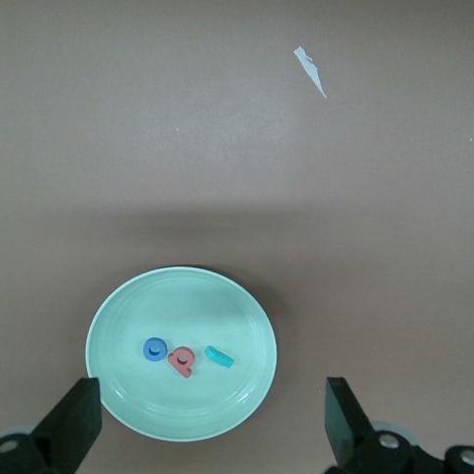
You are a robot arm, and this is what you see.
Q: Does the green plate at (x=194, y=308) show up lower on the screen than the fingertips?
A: no
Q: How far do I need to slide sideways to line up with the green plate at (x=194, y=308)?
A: left 3.7 cm
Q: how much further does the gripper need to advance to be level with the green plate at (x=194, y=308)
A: 24.3 cm
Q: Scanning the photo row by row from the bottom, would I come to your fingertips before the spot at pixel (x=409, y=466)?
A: no
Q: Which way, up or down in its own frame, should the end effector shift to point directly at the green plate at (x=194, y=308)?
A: down
